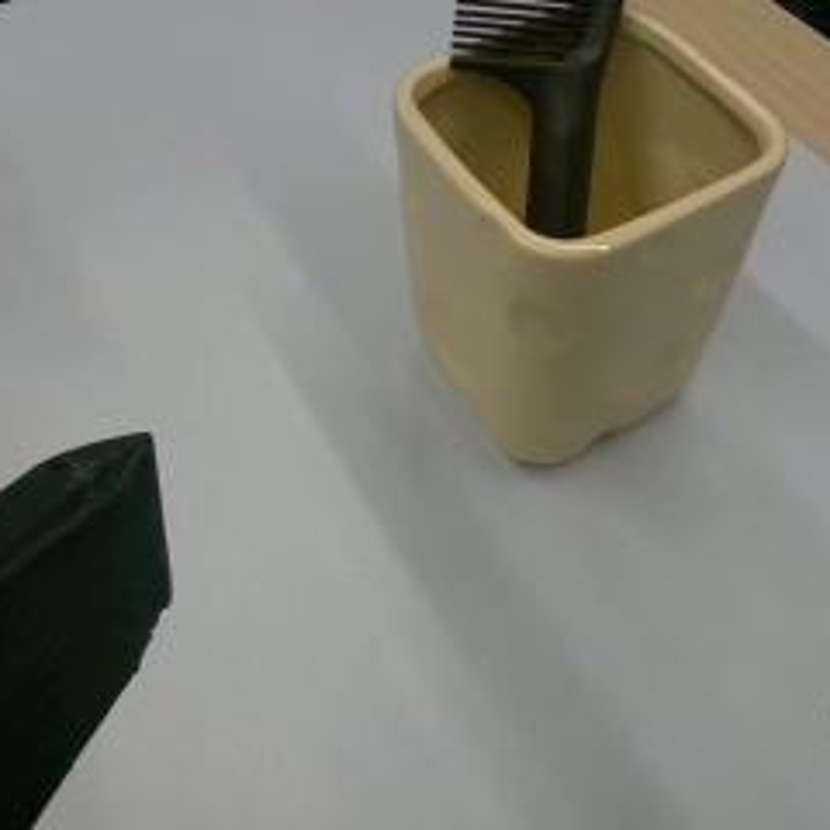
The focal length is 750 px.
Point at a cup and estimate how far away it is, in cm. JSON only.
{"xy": [565, 323], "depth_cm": 18.5}
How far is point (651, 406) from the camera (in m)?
0.258
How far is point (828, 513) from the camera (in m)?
0.250
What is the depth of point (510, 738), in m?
0.216
